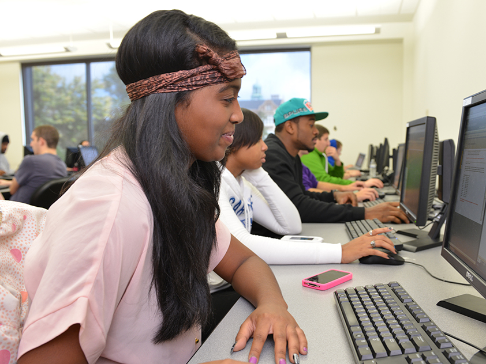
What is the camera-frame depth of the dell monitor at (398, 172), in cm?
266.3
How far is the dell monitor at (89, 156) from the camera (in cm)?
502.0
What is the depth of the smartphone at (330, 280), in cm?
94.6
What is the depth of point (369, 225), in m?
1.545
